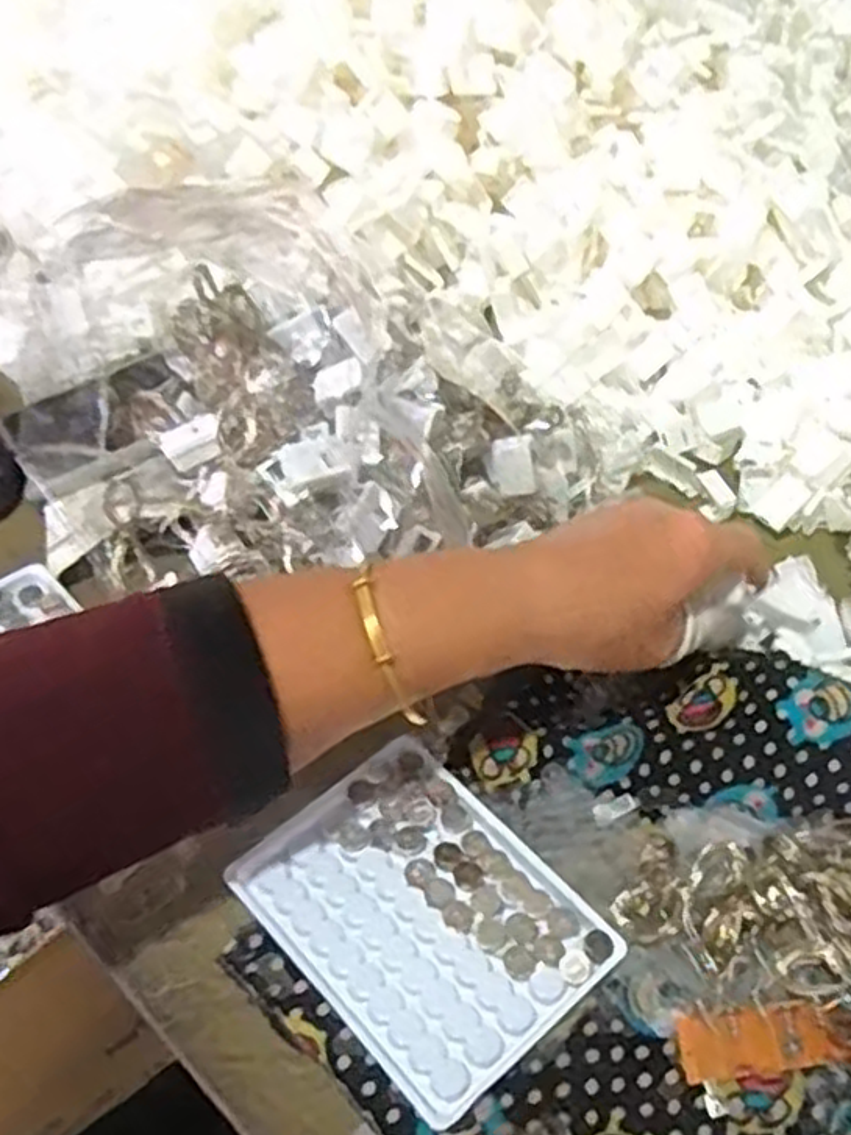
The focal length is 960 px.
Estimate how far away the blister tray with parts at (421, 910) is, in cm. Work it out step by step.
Edge pixels: (307, 806), (535, 1047)
Actual span ≈ 12.7 cm
Span in pixels = √((535 - 307)² + (1047 - 806)²) = 332 px
Distance from the camera = focal length × actual span / span in pixels = 960 × 12.7 / 332 = 36.7 cm
